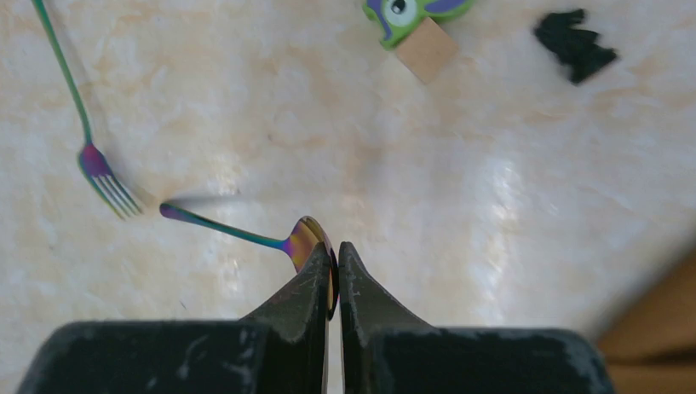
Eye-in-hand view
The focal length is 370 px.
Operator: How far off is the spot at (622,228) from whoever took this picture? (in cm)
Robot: Somewhere near 22.1 cm.
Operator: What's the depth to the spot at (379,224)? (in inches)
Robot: The camera is 9.9 in from the spot at (379,224).
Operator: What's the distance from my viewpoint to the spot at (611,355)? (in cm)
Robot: It's roughly 21.9 cm from the lens.
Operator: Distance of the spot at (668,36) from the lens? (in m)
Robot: I'd say 0.197 m.
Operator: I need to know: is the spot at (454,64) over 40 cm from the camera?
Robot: no
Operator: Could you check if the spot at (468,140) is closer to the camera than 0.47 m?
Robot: yes
